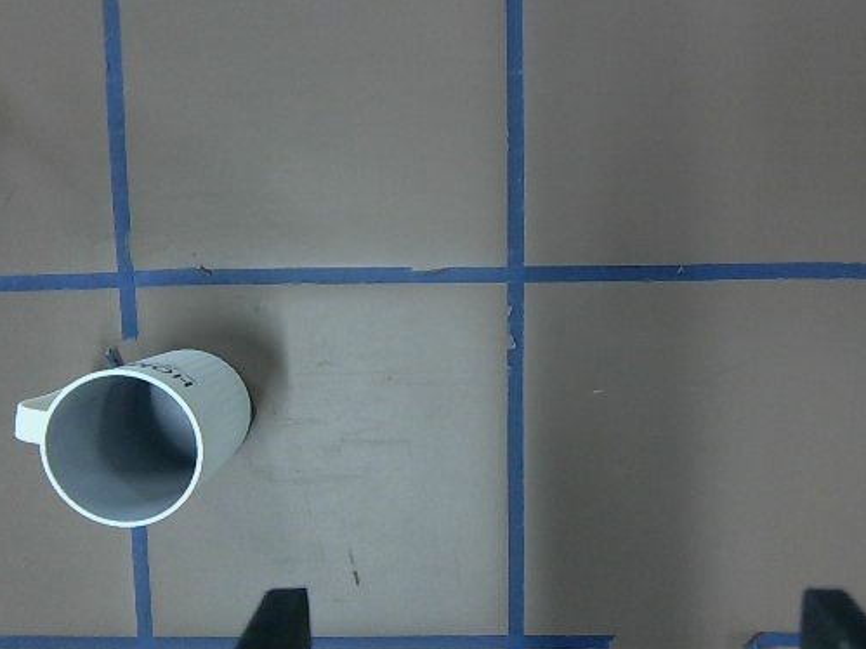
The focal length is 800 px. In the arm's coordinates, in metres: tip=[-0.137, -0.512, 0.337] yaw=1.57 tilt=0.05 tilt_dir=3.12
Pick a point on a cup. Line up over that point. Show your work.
Cup: at (129, 438)
Spot straight below the gripper: (511, 379)
Offset right in the image: about -0.235 m
Offset up in the image: about -0.031 m
Image right, in the arm's axes = (cos(yaw), sin(yaw)) = (cos(1.57), sin(1.57)) = (0.001, 1.000)
Image up, in the arm's axes = (-sin(yaw), cos(yaw)) = (-1.000, 0.001)
Move = offset right * image right + offset up * image up = -0.235 * (0.001, 1.000) + (-0.031) * (-1.000, 0.001) = (0.031, -0.235) m
New position = tip + move = (-0.137, -0.512) + (0.031, -0.235) = (-0.106, -0.747) m
Length of the move = sqrt(0.031^2 + (-0.235)^2) = 0.237 m
Lined up before moving (within 0.02 m)? 0.237 >= 0.02, so no
